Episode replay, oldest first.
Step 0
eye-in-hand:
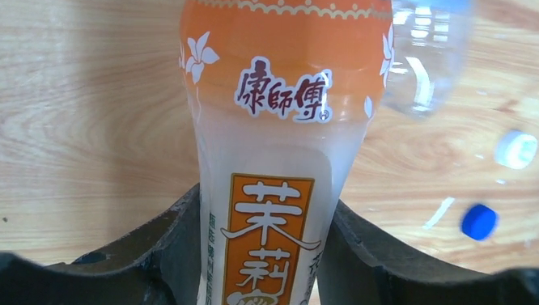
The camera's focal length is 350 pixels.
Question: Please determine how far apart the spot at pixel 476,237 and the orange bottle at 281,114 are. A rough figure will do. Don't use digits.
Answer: two hundred ninety-three millimetres

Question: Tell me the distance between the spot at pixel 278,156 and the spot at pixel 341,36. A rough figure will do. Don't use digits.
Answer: thirty-one millimetres

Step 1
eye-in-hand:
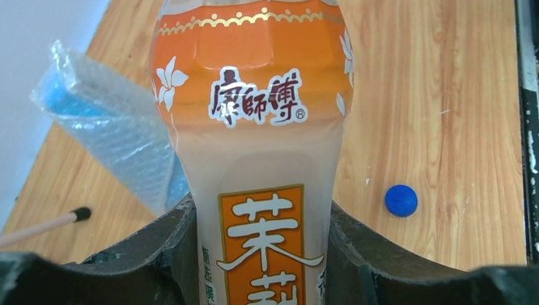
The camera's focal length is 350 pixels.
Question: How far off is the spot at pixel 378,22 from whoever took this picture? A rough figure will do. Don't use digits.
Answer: four hundred forty-eight millimetres

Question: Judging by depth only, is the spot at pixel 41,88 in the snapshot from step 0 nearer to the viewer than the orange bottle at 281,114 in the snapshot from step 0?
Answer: no

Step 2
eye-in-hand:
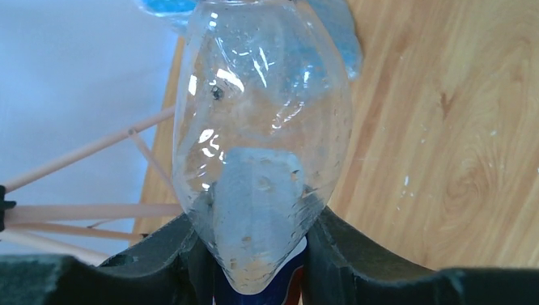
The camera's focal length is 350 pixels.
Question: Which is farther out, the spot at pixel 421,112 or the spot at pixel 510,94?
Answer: the spot at pixel 421,112

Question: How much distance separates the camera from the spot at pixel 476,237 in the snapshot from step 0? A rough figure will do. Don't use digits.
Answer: three hundred two millimetres

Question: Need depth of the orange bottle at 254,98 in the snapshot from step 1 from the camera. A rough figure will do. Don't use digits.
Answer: seventy-seven millimetres

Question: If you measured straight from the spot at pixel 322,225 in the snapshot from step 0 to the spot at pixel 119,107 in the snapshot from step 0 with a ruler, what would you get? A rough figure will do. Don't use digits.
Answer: one hundred fourteen millimetres

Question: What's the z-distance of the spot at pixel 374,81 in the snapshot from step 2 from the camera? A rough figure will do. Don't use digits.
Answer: three hundred forty-eight millimetres

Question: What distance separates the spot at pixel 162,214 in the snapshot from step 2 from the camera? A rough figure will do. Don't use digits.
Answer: four hundred eighty-five millimetres

